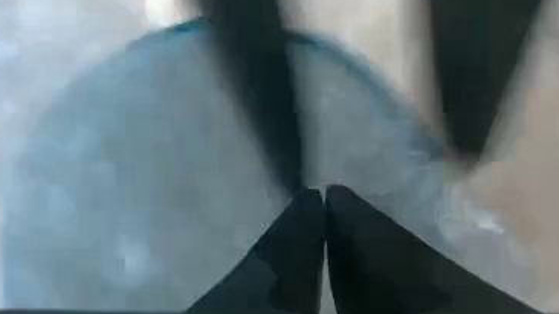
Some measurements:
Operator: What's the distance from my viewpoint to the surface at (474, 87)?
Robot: 8.7 centimeters or so.
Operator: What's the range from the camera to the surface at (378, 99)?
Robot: Depth: 20.6 centimeters.
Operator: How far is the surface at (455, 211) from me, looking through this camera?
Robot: I'd estimate 19.7 centimeters.
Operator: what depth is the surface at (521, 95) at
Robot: Close to 20.5 centimeters.
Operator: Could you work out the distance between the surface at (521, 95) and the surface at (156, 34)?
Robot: Close to 15.7 centimeters.
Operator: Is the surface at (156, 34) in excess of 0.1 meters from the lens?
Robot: Yes
